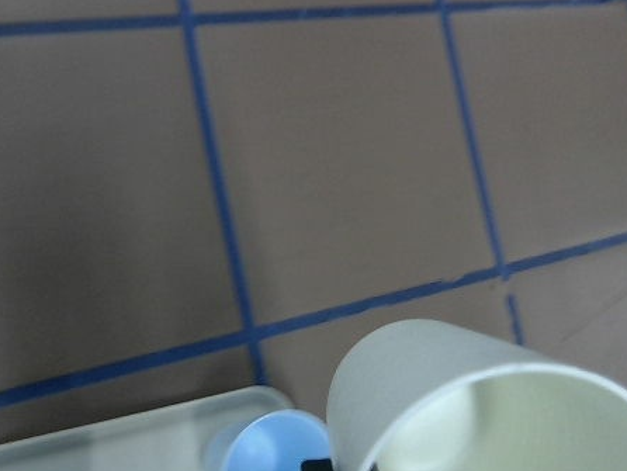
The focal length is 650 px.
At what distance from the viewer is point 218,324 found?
1.529ft

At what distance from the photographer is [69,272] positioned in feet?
1.41

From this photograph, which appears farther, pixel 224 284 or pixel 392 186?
pixel 392 186

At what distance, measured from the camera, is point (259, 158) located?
0.51 meters

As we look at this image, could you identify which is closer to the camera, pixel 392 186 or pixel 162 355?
pixel 162 355

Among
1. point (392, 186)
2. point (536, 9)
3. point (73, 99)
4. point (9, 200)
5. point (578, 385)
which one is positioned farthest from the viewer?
point (536, 9)

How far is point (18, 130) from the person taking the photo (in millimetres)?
435

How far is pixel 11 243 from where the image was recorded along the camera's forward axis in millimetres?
419

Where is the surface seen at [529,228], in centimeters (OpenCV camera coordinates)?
(19.6, -0.6, 60.4)

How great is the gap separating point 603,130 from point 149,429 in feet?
1.71

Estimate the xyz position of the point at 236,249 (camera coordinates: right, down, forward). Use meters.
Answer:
(-0.057, 0.011, 0.483)

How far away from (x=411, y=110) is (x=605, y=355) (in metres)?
0.29

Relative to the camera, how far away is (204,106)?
494 mm

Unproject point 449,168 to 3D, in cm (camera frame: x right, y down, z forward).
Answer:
(11.8, -5.9, 57.9)

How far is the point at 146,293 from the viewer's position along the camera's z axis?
449 millimetres

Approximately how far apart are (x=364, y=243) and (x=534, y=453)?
339mm

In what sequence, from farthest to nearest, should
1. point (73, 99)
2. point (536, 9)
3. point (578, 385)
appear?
point (536, 9), point (73, 99), point (578, 385)

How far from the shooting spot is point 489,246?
0.58 m

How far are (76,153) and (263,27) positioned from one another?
0.18 m

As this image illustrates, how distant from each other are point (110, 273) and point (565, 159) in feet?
1.44

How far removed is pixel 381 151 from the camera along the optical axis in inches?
21.77

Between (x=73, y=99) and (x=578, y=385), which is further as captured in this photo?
(x=73, y=99)

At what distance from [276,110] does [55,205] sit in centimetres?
18.5
